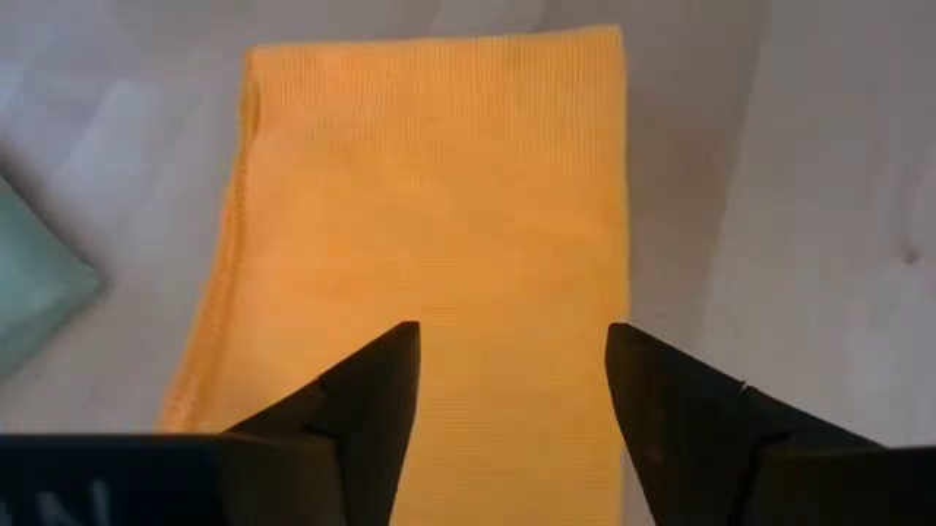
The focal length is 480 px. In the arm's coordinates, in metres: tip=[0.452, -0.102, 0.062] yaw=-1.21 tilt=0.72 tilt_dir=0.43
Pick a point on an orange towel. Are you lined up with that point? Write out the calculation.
Orange towel: at (424, 209)
Where the gripper would land if lowered vertically: (512, 382)
Gap right in the picture ≈ -0.031 m
Gap up in the picture ≈ 0.063 m
Picture right, in the arm's axes = (cos(yaw), sin(yaw)) = (cos(-1.21), sin(-1.21)) = (0.353, -0.936)
Picture up, in the arm's axes = (-sin(yaw), cos(yaw)) = (0.936, 0.353)
Move = gap right × picture right + gap up × picture up = -0.031 × (0.353, -0.936) + 0.063 × (0.936, 0.353) = (0.048, 0.051) m
Target = tip + move = (0.452, -0.102) + (0.048, 0.051) = (0.500, -0.051) m
Distance to move = √(0.048² + 0.051²) = 0.070 m
Lined up (within 0.02 m)? 0.070 ≥ 0.02, so no
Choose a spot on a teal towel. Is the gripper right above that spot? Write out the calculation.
Teal towel: at (50, 284)
Where the gripper would land if lowered vertically: (512, 382)
Gap right in the picture ≈ -0.176 m
Gap up in the picture ≈ 0.038 m
Picture right, in the arm's axes = (cos(yaw), sin(yaw)) = (cos(-1.21), sin(-1.21)) = (0.353, -0.936)
Picture up, in the arm's axes = (-sin(yaw), cos(yaw)) = (0.936, 0.353)
Move = gap right × picture right + gap up × picture up = -0.176 × (0.353, -0.936) + 0.038 × (0.936, 0.353) = (-0.027, 0.178) m
Target = tip + move = (0.452, -0.102) + (-0.027, 0.178) = (0.425, 0.076) m
Distance to move = √((-0.027)² + 0.178²) = 0.180 m
Lined up (within 0.02 m)? 0.180 ≥ 0.02, so no
